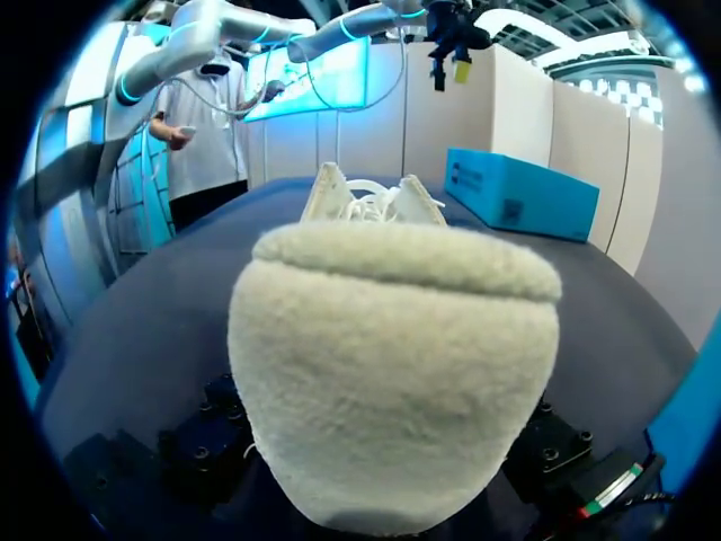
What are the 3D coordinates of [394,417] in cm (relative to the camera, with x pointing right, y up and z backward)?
(0.3, -2.5, -3.8)

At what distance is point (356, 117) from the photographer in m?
1.596

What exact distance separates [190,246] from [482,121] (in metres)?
1.822

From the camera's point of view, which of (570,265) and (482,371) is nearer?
(482,371)

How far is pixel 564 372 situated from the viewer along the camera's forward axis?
0.132 m

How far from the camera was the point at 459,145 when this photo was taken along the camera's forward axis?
1.516 metres

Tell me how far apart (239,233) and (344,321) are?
1.271 feet

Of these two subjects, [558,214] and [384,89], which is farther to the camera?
[384,89]

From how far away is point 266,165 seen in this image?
5.600 feet

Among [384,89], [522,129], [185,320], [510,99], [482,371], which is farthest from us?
[384,89]

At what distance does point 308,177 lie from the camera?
2.813 ft

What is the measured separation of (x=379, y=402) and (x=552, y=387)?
0.164 m

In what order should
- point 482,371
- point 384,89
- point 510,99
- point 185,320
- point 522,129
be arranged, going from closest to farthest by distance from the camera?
point 482,371 → point 185,320 → point 510,99 → point 522,129 → point 384,89

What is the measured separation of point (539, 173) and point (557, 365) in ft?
1.189

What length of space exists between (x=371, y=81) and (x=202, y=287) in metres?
2.001

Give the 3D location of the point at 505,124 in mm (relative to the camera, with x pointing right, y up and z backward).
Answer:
(941, 1116, -1280)

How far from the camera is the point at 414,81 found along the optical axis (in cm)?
139.3

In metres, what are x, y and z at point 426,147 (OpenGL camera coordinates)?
(0.397, 1.033, -1.654)

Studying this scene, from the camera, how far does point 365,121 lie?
5.307ft

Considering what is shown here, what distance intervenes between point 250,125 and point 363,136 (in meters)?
0.980

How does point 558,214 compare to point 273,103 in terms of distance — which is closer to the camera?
point 558,214

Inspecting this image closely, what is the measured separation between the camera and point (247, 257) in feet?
0.901

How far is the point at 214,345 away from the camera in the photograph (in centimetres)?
14.9
